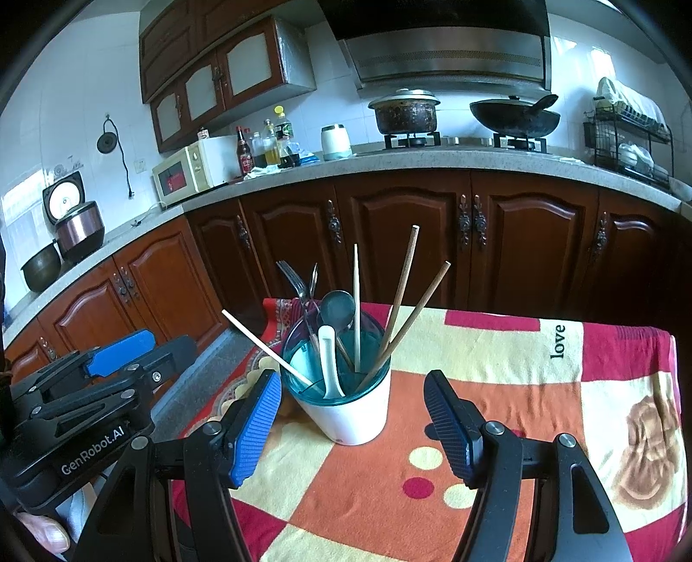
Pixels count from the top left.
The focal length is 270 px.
Can you tell if the point at (368, 279) is more than 0.4 m away from the camera? (Y/N) Y
What depth does the camera see the point at (155, 230) at in m? Tell me briefly. The point at (155, 230) is at a depth of 0.909 m.
Given 0.16 m, is the point at (539, 338) nearer the camera than that? (Y/N) N
Estimate the camera's range to the point at (190, 269). Answer in m. Tell me briefly. From the lens, the point at (190, 269) is about 1.115 m away.
